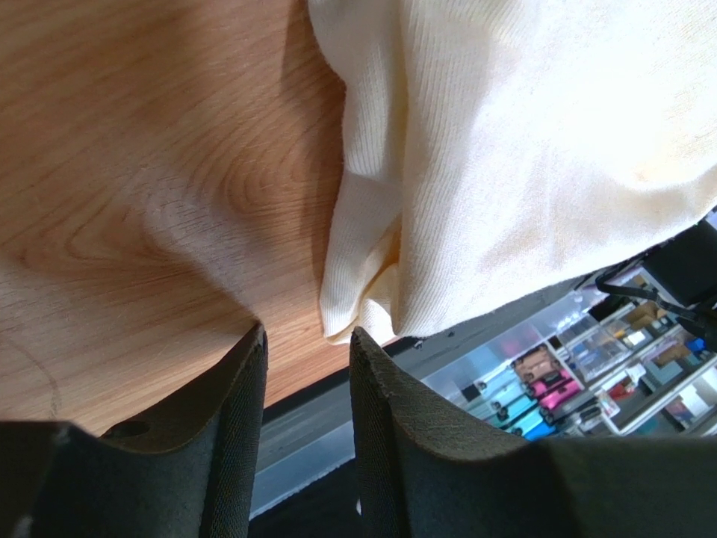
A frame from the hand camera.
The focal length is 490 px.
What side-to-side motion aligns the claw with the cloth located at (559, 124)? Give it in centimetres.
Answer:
Right 5.4 centimetres
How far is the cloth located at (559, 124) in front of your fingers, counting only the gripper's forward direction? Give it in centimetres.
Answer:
Around 0.9 centimetres
